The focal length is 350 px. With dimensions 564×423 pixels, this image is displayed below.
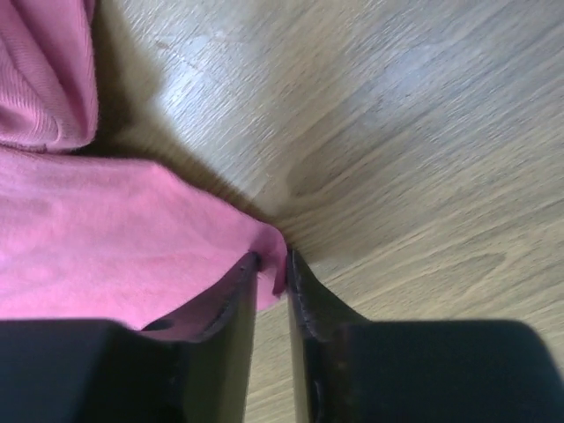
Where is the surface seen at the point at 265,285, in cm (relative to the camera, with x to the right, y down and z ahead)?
(-0.8, 3.1, 15.1)

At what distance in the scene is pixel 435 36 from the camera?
10.0 cm

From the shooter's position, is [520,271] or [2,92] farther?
[520,271]

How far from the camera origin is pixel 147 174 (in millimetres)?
128

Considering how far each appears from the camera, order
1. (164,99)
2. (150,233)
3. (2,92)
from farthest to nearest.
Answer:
1. (150,233)
2. (164,99)
3. (2,92)

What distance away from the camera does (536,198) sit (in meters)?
0.12

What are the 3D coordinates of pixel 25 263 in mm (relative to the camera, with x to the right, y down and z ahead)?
(-114, 21, 151)

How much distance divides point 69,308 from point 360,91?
6.67 inches

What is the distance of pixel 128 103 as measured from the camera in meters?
0.12

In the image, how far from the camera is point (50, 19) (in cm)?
9.8

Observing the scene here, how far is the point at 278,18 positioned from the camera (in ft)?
0.33

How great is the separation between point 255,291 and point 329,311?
2.54 inches

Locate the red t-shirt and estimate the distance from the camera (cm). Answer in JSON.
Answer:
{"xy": [107, 239], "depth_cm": 14.1}

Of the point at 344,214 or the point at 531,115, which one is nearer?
the point at 531,115

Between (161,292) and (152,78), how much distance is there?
0.09 m

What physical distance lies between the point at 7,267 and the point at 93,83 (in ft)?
0.33

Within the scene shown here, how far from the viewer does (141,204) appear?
13.2 cm

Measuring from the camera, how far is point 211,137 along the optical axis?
4.86 inches
